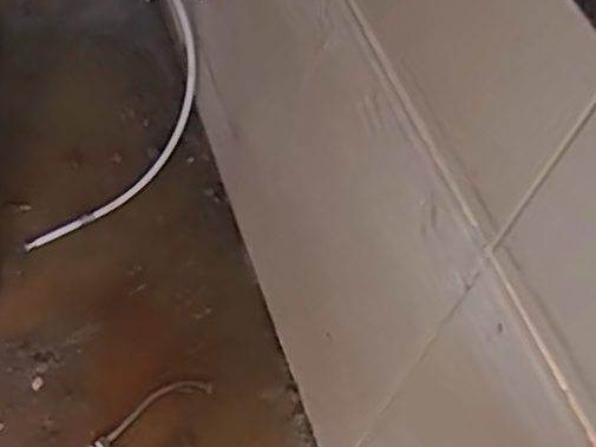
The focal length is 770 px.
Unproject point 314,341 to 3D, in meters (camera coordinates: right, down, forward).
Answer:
(0.020, 0.170, 1.134)

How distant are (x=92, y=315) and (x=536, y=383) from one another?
96.8 centimetres

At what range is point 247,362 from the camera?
137.0 cm

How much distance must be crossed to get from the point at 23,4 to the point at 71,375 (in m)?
0.829

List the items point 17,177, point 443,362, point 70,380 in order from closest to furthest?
1. point 443,362
2. point 70,380
3. point 17,177

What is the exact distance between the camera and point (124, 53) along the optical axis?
1691 mm

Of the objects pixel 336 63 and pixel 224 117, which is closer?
pixel 336 63

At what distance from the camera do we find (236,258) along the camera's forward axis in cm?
147.6

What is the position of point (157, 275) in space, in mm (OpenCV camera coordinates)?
(-270, 100, 1448)

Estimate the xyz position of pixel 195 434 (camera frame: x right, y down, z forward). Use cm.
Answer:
(-17.8, 36.1, 131.0)

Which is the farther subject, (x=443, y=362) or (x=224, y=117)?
(x=224, y=117)

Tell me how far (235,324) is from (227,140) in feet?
1.106

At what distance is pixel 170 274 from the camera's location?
1.450 metres

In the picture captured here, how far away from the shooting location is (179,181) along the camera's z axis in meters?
1.544

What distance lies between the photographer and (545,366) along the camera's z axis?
0.572 meters

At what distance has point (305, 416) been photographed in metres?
1.348

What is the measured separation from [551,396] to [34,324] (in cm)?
102.2

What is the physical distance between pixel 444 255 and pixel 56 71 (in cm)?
124.1

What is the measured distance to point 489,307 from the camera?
2.063 feet

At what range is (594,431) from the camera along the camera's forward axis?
1.778 feet

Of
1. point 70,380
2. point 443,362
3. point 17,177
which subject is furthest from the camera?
point 17,177

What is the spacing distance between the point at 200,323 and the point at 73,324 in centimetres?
23.4
